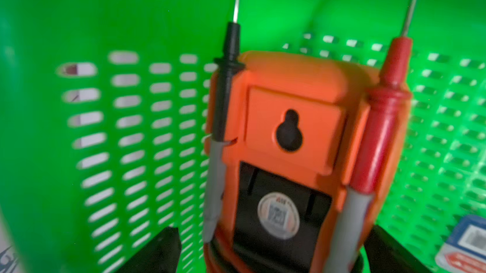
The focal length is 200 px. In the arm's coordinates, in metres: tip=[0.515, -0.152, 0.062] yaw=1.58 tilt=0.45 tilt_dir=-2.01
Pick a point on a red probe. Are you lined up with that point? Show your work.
Red probe: pixel (387, 103)
Where the gripper would land: (272, 233)
Error right in the image ≈ 0.041 m
Error up in the image ≈ 0.064 m
Image right, in the arm's axes = (cos(yaw), sin(yaw)) = (cos(1.58), sin(1.58)) = (-0.009, 1.000)
Image up, in the arm's axes = (-sin(yaw), cos(yaw)) = (-1.000, -0.009)
Move = error right × image right + error up × image up = 0.041 × (-0.009, 1.000) + 0.064 × (-1.000, -0.009) = (-0.064, 0.040) m
Goal = tip + move = (0.515, -0.152) + (-0.064, 0.040) = (0.451, -0.112) m
Length of the move = √((-0.064)² + 0.040²) = 0.075 m
Lined up (within 0.02 m)? 0.075 ≥ 0.02, so no
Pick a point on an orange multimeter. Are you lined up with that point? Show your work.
Orange multimeter: pixel (293, 97)
Where the gripper would land: (272, 233)
Error right in the image ≈ 0.009 m
Error up in the image ≈ 0.063 m
Image right, in the arm's axes = (cos(yaw), sin(yaw)) = (cos(1.58), sin(1.58)) = (-0.009, 1.000)
Image up, in the arm's axes = (-sin(yaw), cos(yaw)) = (-1.000, -0.009)
Move = error right × image right + error up × image up = 0.009 × (-0.009, 1.000) + 0.063 × (-1.000, -0.009) = (-0.063, 0.008) m
Goal = tip + move = (0.515, -0.152) + (-0.063, 0.008) = (0.452, -0.144) m
Length of the move = √((-0.063)² + 0.008²) = 0.064 m
Lined up (within 0.02 m)? 0.064 ≥ 0.02, so no
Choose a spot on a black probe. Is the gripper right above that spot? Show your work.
Black probe: pixel (225, 88)
Where the gripper would land: (272, 233)
Error right in the image ≈ -0.018 m
Error up in the image ≈ 0.066 m
Image right, in the arm's axes = (cos(yaw), sin(yaw)) = (cos(1.58), sin(1.58)) = (-0.009, 1.000)
Image up, in the arm's axes = (-sin(yaw), cos(yaw)) = (-1.000, -0.009)
Move = error right × image right + error up × image up = -0.018 × (-0.009, 1.000) + 0.066 × (-1.000, -0.009) = (-0.066, -0.019) m
Goal = tip + move = (0.515, -0.152) + (-0.066, -0.019) = (0.449, -0.171) m
Length of the move = √((-0.066)² + (-0.019)²) = 0.069 m
Lined up (within 0.02 m)? 0.069 ≥ 0.02, so no
